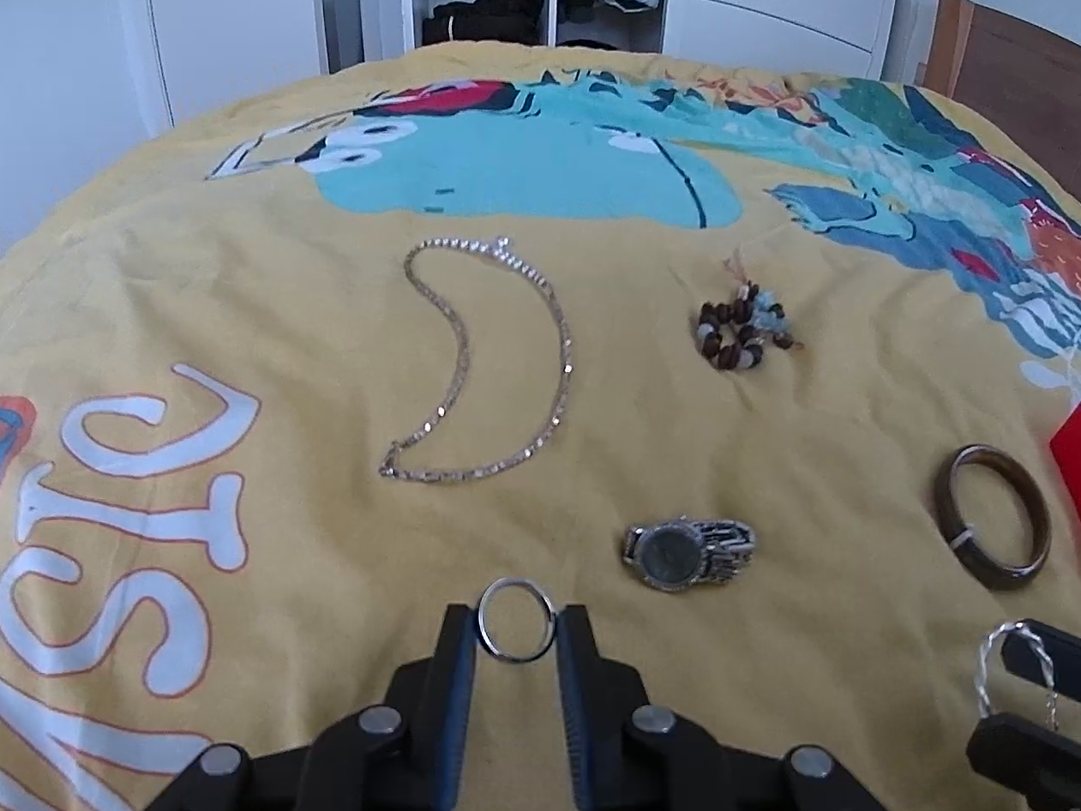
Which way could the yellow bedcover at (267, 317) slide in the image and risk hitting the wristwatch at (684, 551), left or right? right
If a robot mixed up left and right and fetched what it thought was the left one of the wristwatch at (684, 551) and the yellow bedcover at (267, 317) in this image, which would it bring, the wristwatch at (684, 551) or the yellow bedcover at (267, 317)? the wristwatch
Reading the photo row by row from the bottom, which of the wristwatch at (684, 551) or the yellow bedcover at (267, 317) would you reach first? the wristwatch
